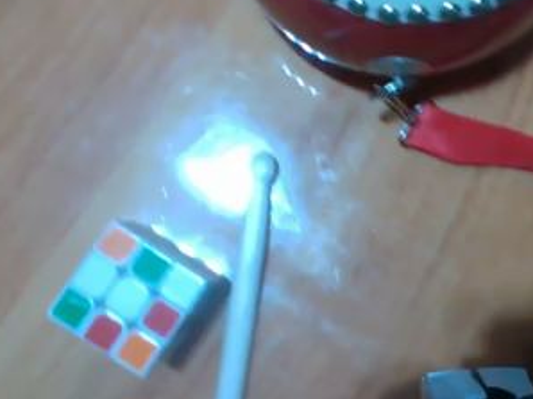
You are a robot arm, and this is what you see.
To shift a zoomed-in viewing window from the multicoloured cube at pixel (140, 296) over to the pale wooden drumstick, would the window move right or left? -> Right
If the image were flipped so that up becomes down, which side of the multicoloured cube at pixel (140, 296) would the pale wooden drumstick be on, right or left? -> Right
